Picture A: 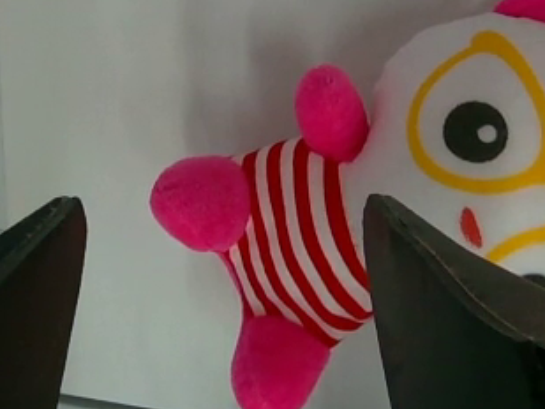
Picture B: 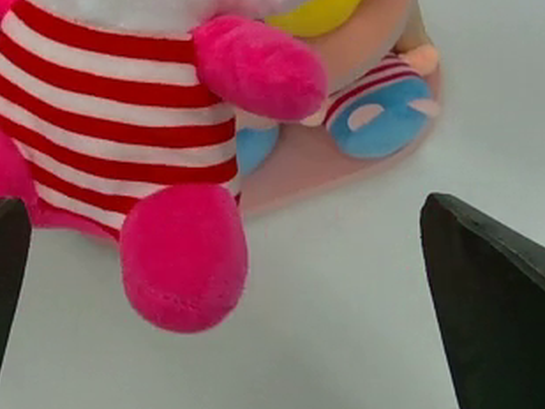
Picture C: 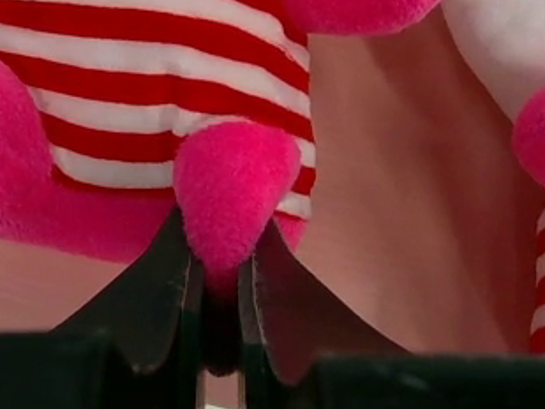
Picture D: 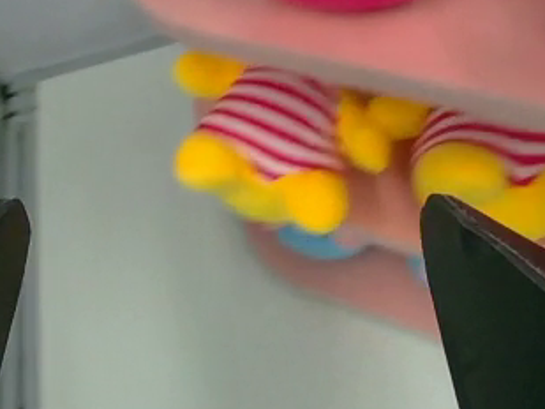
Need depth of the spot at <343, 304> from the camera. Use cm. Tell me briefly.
Approximately 59.0 cm.
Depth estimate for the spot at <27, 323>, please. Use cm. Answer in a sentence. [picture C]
It's about 17.6 cm away.
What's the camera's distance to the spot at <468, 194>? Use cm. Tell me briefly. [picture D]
Roughly 35.4 cm from the viewpoint.
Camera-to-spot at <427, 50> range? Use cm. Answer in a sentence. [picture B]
I'd estimate 58.2 cm.
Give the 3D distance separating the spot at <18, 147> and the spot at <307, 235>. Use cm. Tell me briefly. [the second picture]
45.5 cm or so.
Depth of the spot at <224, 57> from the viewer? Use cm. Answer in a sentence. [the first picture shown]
It's 31.2 cm away.
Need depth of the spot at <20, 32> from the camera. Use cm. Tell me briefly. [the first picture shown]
32.9 cm or so.
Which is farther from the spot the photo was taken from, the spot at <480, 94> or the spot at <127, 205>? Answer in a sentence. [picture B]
I'd go with the spot at <480, 94>.
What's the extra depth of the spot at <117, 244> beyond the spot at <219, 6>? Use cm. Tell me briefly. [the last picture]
Close to 36.7 cm.
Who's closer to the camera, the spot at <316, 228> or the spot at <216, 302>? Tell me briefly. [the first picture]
Closer: the spot at <316, 228>
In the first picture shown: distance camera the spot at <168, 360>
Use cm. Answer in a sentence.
Its depth is about 36.4 cm.
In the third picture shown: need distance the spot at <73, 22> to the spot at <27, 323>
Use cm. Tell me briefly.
Close to 8.2 cm.
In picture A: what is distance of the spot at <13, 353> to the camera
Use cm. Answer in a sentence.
That's 10.2 cm.
